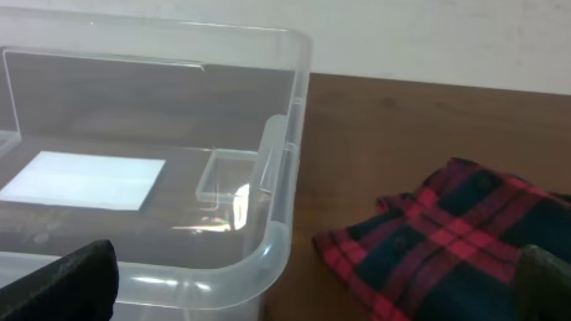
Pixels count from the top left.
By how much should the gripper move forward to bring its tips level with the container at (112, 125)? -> Something like 29 centimetres.
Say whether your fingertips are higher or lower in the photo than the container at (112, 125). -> In the photo, the fingertips appear lower than the container at (112, 125).
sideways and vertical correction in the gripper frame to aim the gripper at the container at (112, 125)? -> It's 20 centimetres left and 9 centimetres down in the gripper's frame.
